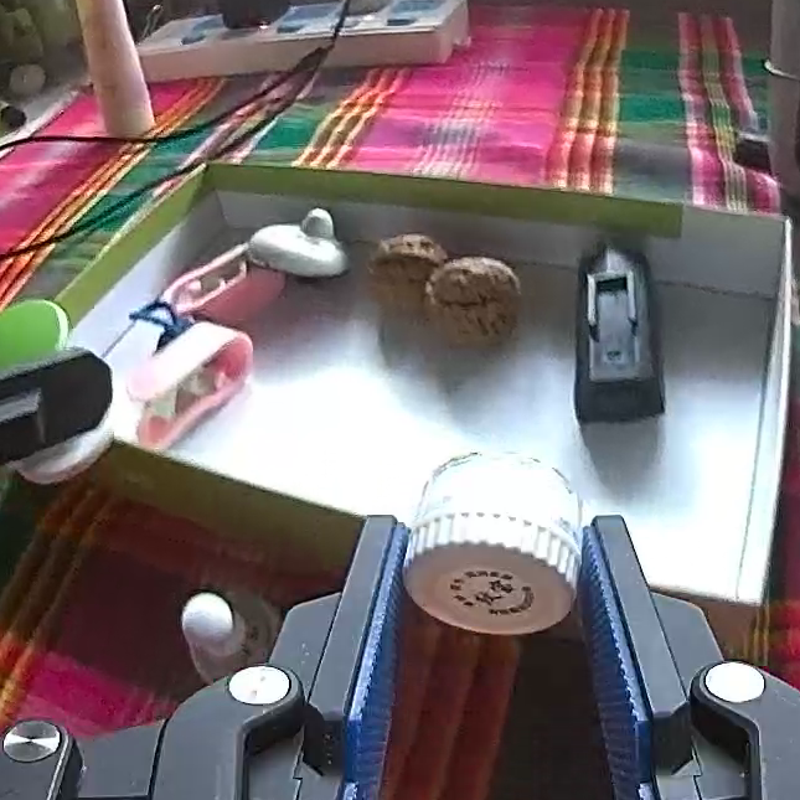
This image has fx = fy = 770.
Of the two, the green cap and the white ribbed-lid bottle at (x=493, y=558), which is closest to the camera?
The white ribbed-lid bottle.
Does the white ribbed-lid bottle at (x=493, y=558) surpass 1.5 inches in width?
Nope.
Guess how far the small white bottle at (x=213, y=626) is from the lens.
6.2 inches.
